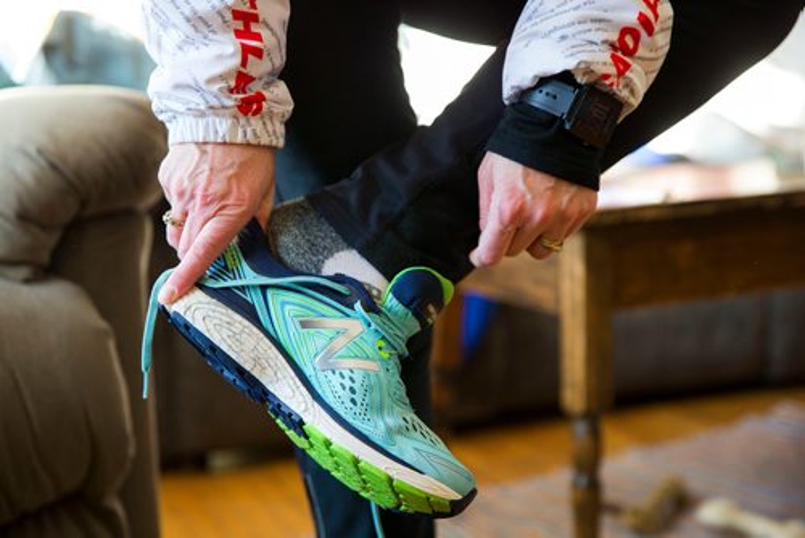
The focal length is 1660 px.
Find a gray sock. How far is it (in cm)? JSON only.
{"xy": [316, 245], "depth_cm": 129.7}
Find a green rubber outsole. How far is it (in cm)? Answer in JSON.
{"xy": [366, 475], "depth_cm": 123.2}
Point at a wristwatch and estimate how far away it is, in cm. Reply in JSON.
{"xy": [577, 108], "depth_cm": 122.1}
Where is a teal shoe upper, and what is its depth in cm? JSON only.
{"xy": [343, 347], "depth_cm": 125.7}
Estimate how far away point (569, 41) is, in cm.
122.3
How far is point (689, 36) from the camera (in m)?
1.29
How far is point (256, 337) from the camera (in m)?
1.26
